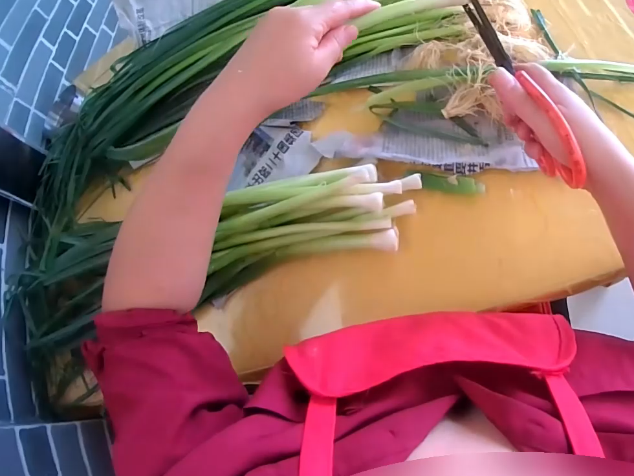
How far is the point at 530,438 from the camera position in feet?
0.584

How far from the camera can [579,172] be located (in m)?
0.228

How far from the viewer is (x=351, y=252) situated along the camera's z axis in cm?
39.4

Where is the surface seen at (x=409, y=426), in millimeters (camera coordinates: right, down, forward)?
(48, 109, 206)

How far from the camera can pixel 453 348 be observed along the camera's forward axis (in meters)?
0.234

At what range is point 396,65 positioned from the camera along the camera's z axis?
0.444 m

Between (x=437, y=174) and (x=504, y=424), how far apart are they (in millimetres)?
258

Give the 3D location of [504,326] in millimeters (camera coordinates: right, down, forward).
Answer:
(144, 70, 278)

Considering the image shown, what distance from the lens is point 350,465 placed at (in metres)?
0.191

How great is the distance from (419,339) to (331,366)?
0.065 meters

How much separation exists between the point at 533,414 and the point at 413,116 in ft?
1.085

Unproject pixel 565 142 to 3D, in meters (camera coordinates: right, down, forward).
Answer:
(0.163, -0.069, 0.225)

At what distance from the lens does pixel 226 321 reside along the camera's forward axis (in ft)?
1.445

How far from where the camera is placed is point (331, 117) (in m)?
0.452

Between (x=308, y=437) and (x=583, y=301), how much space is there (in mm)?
881

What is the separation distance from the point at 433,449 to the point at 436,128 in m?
0.323

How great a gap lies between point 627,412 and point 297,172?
39.1cm

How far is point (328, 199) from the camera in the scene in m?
0.376
